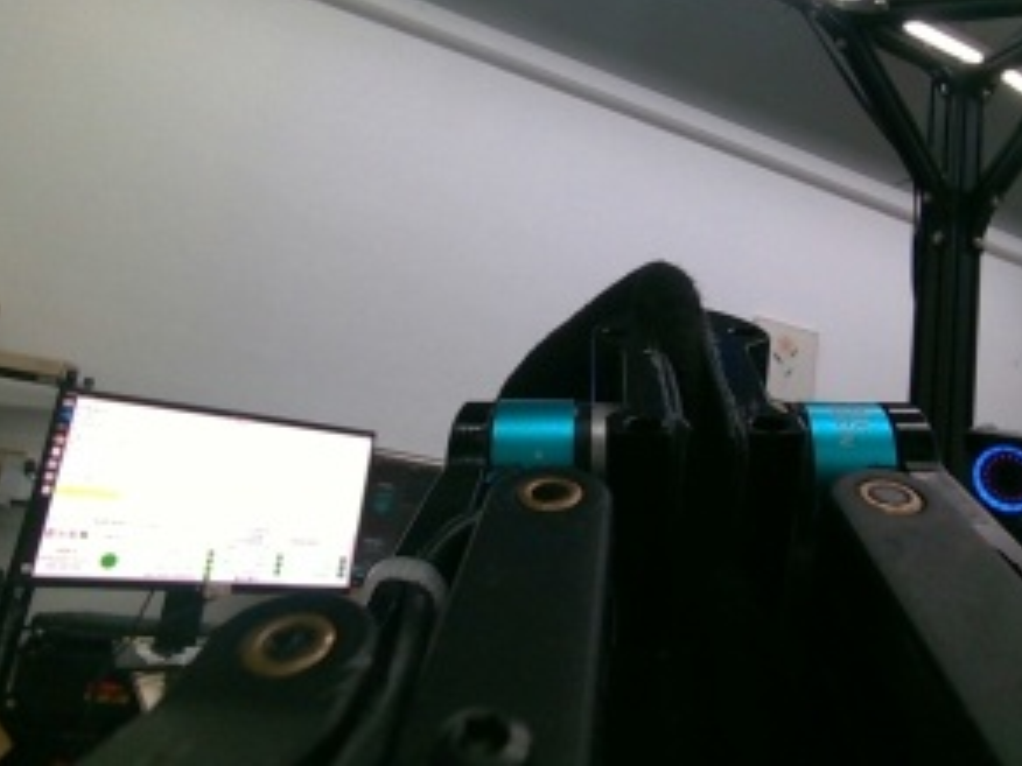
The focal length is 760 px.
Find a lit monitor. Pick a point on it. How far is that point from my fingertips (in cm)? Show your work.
Where the fingertips would meet: at (667, 395), depth ≈ 11.4 cm
Lit monitor: at (201, 494), depth ≈ 153.3 cm
Forward = object depth - fingertip depth = 153.3 - 11.4 = 141.9 cm
Right of the fingertips ≈ -82.4 cm
Down from the fingertips ≈ 29.6 cm
Total distance = √(forward² + right² + down²) = √(141.9² + (-82.4)² + 29.6²) = 166.7 cm
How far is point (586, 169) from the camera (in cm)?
361.3
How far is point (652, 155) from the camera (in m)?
3.777
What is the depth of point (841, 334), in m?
4.092
